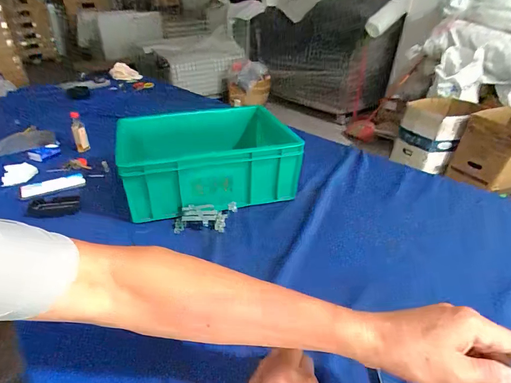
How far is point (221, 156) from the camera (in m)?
0.755
